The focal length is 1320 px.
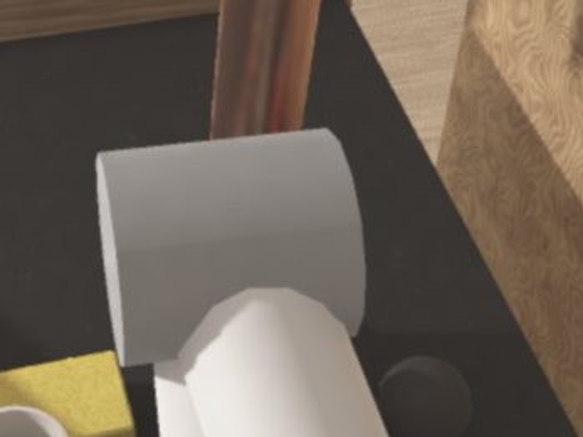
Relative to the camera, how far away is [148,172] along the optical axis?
593 millimetres

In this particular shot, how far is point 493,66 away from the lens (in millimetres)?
1384

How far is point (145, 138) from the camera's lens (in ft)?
3.83

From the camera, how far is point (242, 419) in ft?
1.89

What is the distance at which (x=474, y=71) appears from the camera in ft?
4.70

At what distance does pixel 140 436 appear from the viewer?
95.4 cm

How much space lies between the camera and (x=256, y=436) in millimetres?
571
